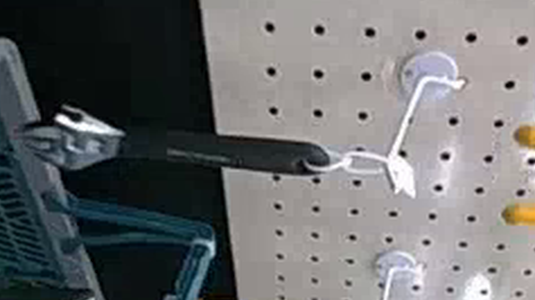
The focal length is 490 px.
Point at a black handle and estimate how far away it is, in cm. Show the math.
Position in the image: (278, 156)
Endpoints: (122, 142), (328, 161)
Apparent size = √((328 - 122)² + (161 - 142)²) = 207 px
Real size ≈ 9.8 cm
Depth = focal length · real size / apparent size = 490 · 9.8 / 207 = 23.2 cm
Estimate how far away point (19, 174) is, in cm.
34.3
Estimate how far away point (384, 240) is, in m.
0.388
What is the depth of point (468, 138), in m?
0.322
